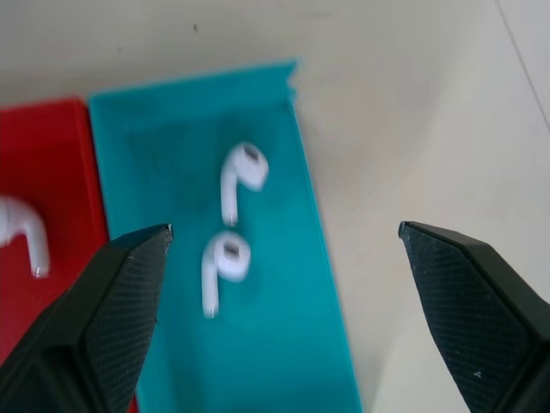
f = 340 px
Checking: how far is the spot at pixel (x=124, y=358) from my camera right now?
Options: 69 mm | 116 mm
69 mm
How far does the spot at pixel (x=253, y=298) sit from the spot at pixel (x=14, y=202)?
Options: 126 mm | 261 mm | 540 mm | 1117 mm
126 mm
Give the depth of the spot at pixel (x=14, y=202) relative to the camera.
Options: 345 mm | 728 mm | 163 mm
163 mm
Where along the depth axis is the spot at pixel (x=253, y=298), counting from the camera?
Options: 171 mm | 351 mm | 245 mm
171 mm
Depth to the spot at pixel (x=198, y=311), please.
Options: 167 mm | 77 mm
167 mm
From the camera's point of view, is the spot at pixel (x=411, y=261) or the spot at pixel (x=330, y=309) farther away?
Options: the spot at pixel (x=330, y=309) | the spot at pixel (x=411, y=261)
the spot at pixel (x=330, y=309)
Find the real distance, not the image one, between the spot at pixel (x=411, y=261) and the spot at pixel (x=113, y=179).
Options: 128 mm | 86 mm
128 mm
